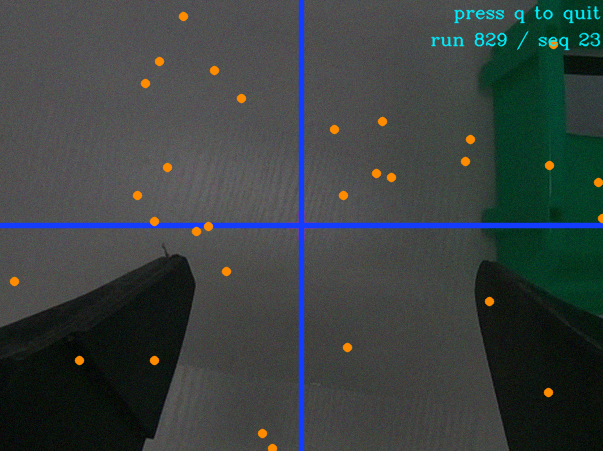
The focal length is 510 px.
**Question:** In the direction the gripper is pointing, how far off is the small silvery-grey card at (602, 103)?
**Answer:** 0.182 m

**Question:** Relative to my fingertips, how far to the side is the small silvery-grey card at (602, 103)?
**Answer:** 0.167 m right

